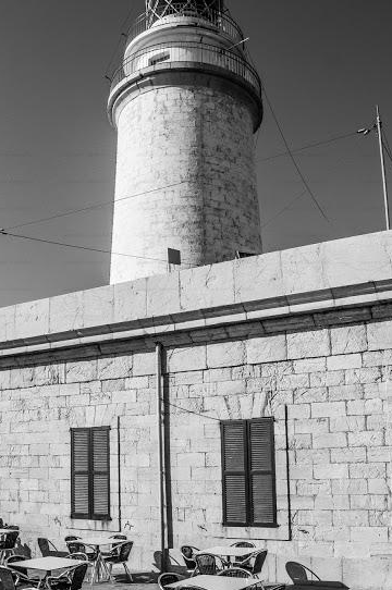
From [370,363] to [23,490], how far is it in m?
7.40

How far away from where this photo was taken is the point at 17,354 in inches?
535

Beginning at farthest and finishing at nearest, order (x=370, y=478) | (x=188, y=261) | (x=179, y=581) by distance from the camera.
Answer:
1. (x=188, y=261)
2. (x=370, y=478)
3. (x=179, y=581)

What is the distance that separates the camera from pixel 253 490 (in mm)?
10538

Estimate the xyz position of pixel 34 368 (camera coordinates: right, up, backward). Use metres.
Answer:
(-3.23, -1.47, -13.50)

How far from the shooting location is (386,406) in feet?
31.7

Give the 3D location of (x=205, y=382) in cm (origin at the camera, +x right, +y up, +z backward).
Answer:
(15, -147, -1130)

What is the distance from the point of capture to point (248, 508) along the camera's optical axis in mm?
10518

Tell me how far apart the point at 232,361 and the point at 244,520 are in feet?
8.21

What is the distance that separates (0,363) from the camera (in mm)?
14097

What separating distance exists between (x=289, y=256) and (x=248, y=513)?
4.08 meters

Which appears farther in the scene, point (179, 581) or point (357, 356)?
point (357, 356)

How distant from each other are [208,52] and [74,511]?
11818 mm

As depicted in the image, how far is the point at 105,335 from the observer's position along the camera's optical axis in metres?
12.3

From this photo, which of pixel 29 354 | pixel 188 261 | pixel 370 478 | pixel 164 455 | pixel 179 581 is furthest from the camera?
pixel 188 261

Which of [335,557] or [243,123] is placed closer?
[335,557]

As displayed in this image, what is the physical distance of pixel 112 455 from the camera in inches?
476

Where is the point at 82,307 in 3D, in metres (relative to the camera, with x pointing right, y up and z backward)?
(-2.15, -0.24, -12.79)

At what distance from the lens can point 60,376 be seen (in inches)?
515

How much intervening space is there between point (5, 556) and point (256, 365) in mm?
6217

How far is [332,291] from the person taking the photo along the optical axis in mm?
10034

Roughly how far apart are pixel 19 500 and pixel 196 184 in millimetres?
8360

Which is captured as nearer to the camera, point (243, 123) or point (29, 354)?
point (29, 354)
